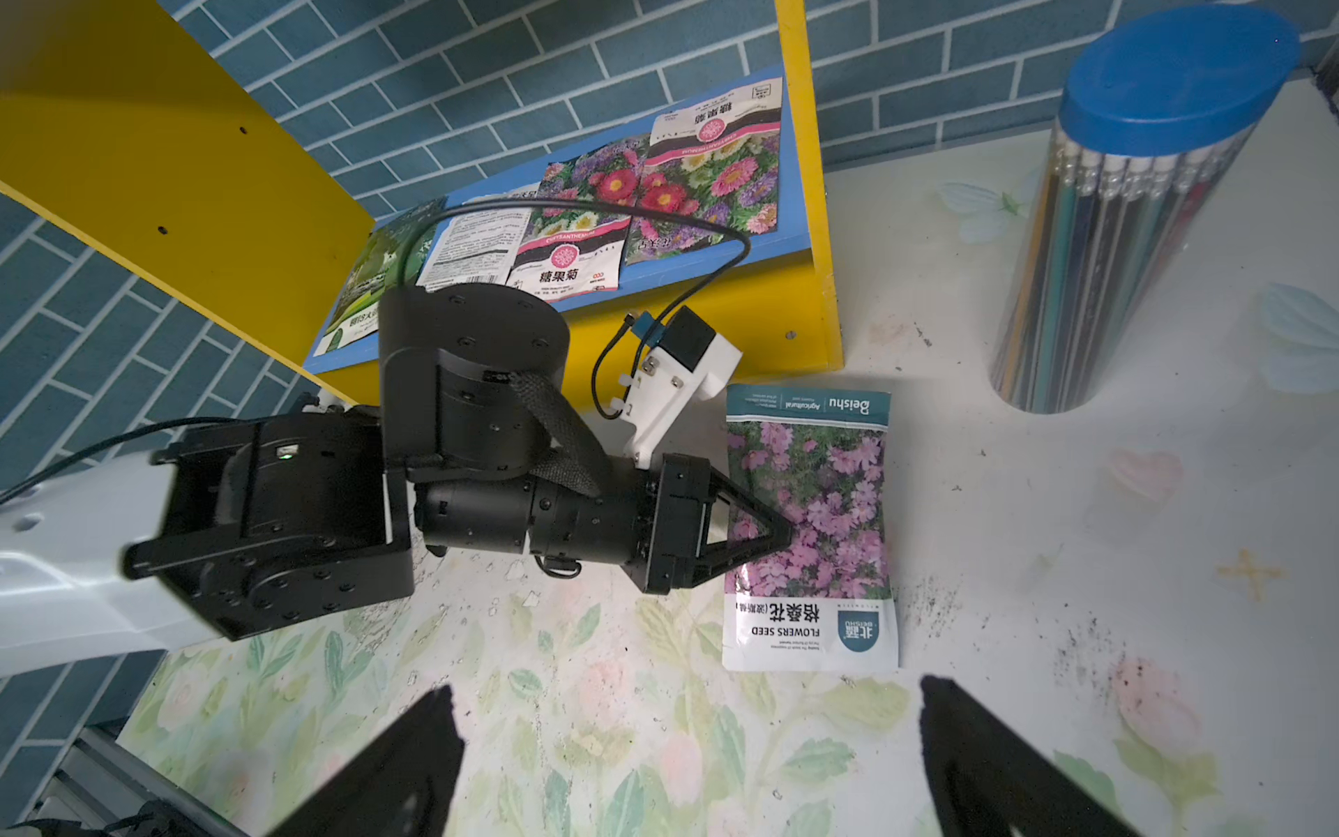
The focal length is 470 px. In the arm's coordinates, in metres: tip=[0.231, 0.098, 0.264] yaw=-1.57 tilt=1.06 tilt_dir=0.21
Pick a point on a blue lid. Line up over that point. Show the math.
Blue lid: at (1179, 77)
Where the gripper would land: (820, 734)
Gap right in the image ≈ 0.191 m
Gap up in the image ≈ 0.203 m
Image right, in the arm's axes = (cos(yaw), sin(yaw)) = (cos(-1.57), sin(-1.57)) = (0.001, -1.000)
Image up, in the arm's axes = (-sin(yaw), cos(yaw)) = (1.000, 0.001)
Move = gap right × image right + gap up × image up = 0.191 × (0.001, -1.000) + 0.203 × (1.000, 0.001) = (0.203, -0.191) m
New position = tip + move = (0.231, 0.098) + (0.203, -0.191) = (0.434, -0.093) m
Distance to move = √(0.203² + (-0.191)²) = 0.279 m
Already lined up (within 0.02 m)? 0.279 ≥ 0.02, so no
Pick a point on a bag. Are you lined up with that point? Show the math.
Bag: at (810, 521)
Where the gripper would land: (820, 734)
Gap right in the image ≈ 0.017 m (measured parallel to the ground, though from here the point appears left of the landing spot)
Gap up in the image ≈ 0.110 m
Image right, in the arm's axes = (cos(yaw), sin(yaw)) = (cos(-1.57), sin(-1.57)) = (0.001, -1.000)
Image up, in the arm's axes = (-sin(yaw), cos(yaw)) = (1.000, 0.001)
Move = gap right × image right + gap up × image up = 0.017 × (0.001, -1.000) + 0.110 × (1.000, 0.001) = (0.110, -0.017) m
New position = tip + move = (0.231, 0.098) + (0.110, -0.017) = (0.341, 0.081) m
Distance to move = √(0.110² + (-0.017)²) = 0.111 m
Lined up (within 0.02 m)? 0.111 ≥ 0.02, so no
